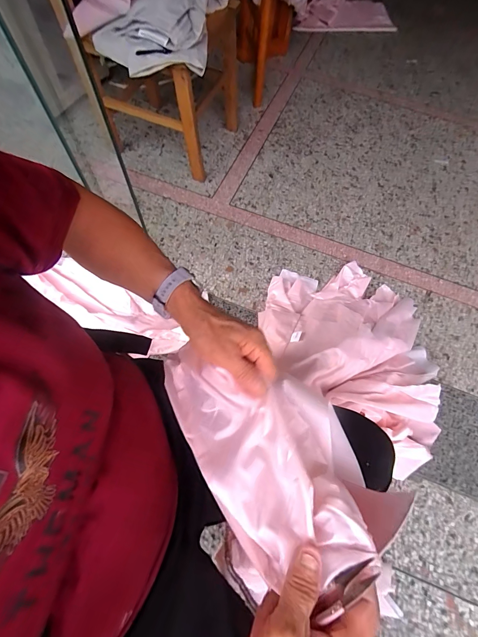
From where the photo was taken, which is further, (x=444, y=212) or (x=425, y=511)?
(x=444, y=212)

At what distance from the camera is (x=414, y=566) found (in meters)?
0.725

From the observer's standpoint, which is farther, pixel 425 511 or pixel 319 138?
pixel 319 138

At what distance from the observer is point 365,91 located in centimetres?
132.5

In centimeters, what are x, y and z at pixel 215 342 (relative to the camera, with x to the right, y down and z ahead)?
(-2.3, 2.3, 33.5)

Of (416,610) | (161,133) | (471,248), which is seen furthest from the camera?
(161,133)

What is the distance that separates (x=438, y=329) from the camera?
0.943 metres

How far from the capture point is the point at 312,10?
57.54 inches

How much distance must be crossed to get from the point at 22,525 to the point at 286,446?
20.6 centimetres

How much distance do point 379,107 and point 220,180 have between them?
802 millimetres

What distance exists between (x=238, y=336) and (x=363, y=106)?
1.460 meters

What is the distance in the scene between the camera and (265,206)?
3.603ft

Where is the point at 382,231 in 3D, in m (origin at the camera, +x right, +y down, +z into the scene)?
(0.511, -0.312, 1.077)

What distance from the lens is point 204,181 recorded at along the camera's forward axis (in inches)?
44.48

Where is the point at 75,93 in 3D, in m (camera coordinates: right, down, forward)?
(-0.593, -0.822, 1.114)

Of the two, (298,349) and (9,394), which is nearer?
(9,394)

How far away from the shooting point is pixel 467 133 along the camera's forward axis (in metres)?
1.234

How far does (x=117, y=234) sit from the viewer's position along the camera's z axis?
1.186 feet

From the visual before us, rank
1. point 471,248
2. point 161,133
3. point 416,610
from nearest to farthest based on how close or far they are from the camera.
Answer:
point 416,610 < point 471,248 < point 161,133

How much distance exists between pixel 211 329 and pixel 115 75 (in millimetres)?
1456

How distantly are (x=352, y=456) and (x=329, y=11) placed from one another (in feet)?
6.646

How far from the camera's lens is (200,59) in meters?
0.780

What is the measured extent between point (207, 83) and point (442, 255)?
1093mm
